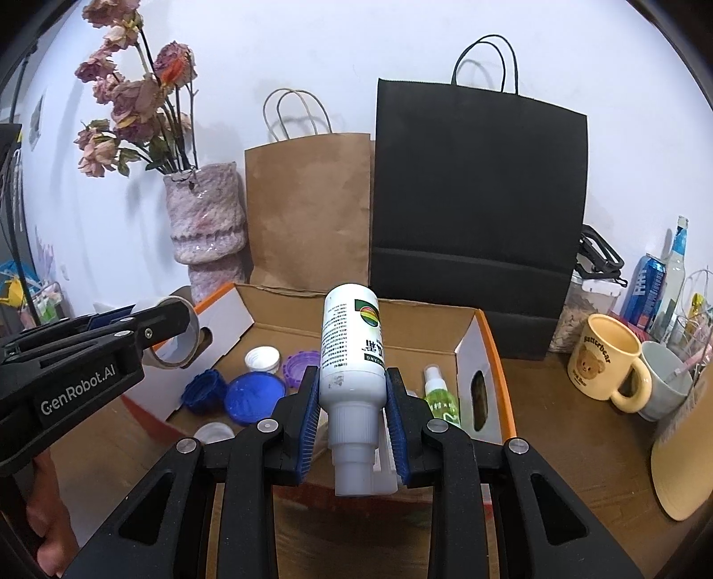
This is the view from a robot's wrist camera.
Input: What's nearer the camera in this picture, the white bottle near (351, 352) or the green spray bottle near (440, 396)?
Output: The white bottle, it seems.
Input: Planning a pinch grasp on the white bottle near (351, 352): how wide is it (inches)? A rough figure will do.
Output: Somewhere near 1 in.
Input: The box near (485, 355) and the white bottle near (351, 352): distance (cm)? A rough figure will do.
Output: It's about 18 cm.
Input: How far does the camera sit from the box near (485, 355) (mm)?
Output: 232 mm, roughly.
